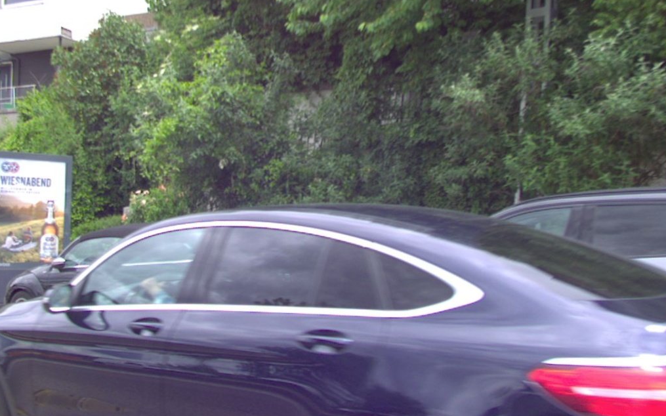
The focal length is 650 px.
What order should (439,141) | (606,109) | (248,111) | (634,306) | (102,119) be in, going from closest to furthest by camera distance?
(634,306) < (606,109) < (248,111) < (439,141) < (102,119)

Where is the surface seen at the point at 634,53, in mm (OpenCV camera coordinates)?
(2994, -1509, 7225)

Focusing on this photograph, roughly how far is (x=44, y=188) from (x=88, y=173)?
4438 mm

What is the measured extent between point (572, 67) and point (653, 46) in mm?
1591

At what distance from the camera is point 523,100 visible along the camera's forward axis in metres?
9.14

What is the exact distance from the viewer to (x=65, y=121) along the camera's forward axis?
15.6 metres

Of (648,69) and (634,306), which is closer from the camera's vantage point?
(634,306)

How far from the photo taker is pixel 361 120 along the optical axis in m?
10.0

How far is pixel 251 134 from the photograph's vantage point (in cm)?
957

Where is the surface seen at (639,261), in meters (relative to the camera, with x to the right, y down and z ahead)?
(0.87, 0.15, 2.04)

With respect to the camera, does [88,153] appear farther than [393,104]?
Yes

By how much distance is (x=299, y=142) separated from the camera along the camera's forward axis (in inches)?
397

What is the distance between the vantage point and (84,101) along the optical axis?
50.1ft

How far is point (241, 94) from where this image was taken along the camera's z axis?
9.76 meters

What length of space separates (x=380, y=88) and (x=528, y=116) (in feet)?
10.1

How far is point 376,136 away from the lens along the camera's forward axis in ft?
33.8

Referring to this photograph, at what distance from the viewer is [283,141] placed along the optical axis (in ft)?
33.0

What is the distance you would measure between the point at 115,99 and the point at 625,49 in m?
11.5

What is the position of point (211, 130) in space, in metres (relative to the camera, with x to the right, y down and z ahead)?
(-1.76, -1.08, 9.34)

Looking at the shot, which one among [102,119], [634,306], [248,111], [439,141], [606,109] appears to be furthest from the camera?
[102,119]

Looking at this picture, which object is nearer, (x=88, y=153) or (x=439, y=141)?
(x=439, y=141)

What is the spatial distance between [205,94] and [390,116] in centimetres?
330

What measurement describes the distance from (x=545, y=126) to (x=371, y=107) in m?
3.51
